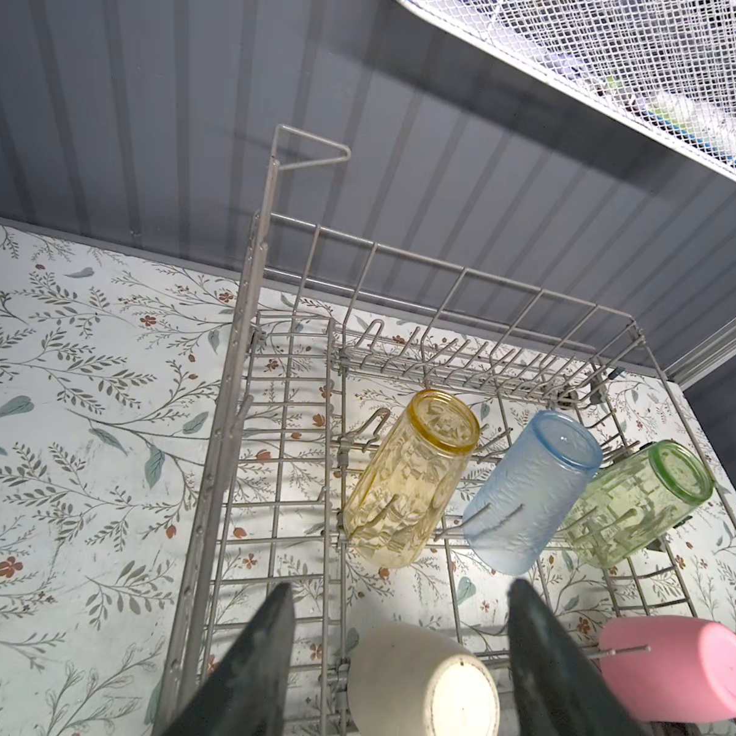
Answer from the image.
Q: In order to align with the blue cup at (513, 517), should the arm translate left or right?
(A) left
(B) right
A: B
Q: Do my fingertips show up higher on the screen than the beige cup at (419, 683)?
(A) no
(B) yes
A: B
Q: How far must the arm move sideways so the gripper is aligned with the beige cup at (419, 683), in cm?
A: right 1.1 cm
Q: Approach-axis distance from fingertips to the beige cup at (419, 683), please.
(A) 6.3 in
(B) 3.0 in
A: B
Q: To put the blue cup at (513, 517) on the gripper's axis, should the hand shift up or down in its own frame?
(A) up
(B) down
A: B
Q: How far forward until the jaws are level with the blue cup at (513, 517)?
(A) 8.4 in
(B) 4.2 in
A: A
